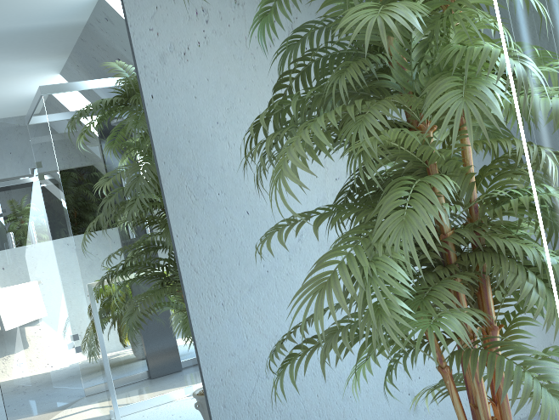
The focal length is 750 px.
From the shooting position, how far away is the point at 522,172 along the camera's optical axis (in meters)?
1.85

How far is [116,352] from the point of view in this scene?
252 centimetres

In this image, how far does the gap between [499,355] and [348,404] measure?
129 cm

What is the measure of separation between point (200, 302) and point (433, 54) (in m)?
1.33

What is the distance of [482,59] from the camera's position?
1.39 metres

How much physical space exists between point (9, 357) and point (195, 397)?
63cm

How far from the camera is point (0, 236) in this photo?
240cm

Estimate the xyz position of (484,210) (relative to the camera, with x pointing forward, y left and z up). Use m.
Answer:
(1.76, -0.48, 0.00)

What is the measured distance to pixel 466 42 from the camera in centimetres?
174

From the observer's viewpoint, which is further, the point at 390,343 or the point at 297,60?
the point at 297,60

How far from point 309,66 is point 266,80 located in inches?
34.0

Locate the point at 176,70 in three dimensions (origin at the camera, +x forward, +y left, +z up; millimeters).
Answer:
(2663, 364, 489)

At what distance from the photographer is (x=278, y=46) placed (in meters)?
2.83

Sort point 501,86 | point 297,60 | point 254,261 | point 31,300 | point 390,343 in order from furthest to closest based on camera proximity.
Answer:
point 254,261
point 31,300
point 297,60
point 390,343
point 501,86

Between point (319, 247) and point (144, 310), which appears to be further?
point (319, 247)

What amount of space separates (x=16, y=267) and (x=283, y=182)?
1.31 metres

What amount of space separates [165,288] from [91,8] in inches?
39.0

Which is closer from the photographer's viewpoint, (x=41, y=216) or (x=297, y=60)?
(x=297, y=60)

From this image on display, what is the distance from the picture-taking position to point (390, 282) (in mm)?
1441

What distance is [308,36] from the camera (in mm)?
1966

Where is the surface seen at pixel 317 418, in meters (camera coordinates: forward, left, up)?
(2.77, -0.14, -0.77)

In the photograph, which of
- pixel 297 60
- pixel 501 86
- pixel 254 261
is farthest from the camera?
pixel 254 261

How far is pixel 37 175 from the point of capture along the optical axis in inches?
97.1
